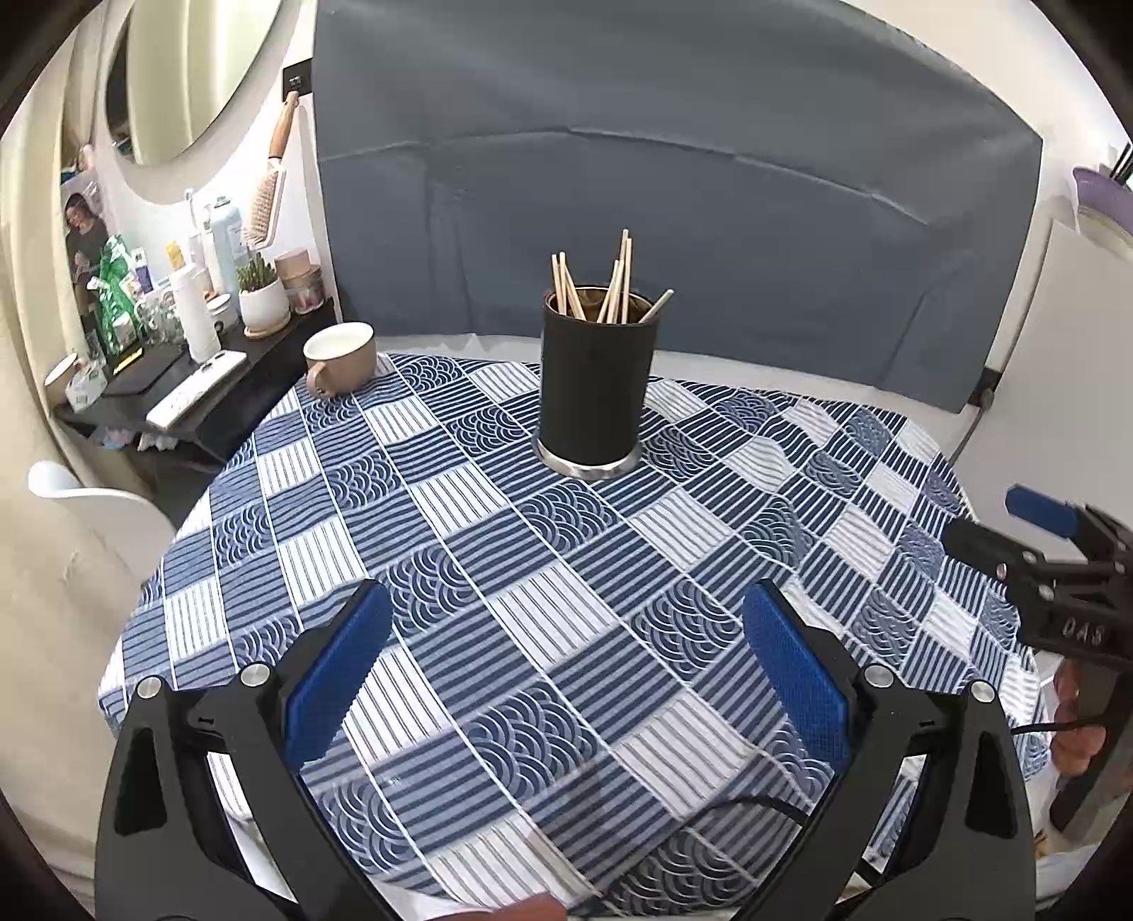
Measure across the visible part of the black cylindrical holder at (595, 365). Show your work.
True span ≈ 19.3 cm
Opposite edges: (590, 478), (602, 287)
Span in pixels = √((602 − 590)² + (478 − 287)²) = 191 px
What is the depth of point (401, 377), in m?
0.56
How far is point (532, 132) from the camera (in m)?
0.43
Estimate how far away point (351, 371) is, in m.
0.50
